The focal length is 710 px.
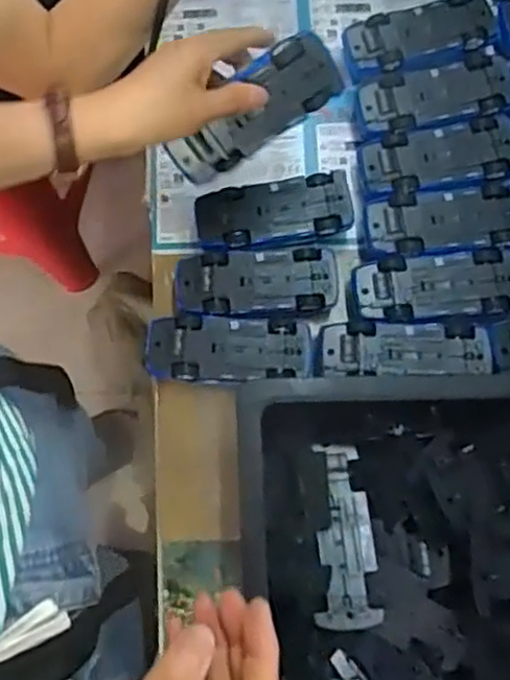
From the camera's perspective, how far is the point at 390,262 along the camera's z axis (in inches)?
23.02

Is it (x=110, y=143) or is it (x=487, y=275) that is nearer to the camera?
(x=110, y=143)

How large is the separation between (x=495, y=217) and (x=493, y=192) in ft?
0.072

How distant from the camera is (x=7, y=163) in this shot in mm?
397

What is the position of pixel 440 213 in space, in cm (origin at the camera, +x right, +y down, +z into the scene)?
(15.2, -10.7, 59.1)

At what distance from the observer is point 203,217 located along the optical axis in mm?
585

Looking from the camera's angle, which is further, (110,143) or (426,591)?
(426,591)

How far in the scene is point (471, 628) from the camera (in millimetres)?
505

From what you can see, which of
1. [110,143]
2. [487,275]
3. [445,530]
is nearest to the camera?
[110,143]

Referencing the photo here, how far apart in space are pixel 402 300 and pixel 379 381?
93 mm

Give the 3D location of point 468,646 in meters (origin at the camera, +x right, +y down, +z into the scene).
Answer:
(0.137, 0.195, 0.505)

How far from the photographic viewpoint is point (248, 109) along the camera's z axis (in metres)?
0.466

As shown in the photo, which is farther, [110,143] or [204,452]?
[204,452]

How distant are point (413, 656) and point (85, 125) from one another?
1.365 ft

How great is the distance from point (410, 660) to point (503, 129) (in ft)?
1.368

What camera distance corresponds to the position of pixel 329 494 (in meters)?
0.535

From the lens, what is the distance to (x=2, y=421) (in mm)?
411

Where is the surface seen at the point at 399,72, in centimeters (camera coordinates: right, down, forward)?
(12.6, -23.5, 60.4)

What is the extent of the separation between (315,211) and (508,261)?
6.27 inches

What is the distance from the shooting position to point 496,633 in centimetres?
49.8

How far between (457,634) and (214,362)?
0.246 metres

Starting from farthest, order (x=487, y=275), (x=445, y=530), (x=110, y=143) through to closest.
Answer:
(x=487, y=275) > (x=445, y=530) > (x=110, y=143)

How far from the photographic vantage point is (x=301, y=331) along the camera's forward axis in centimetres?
57.0
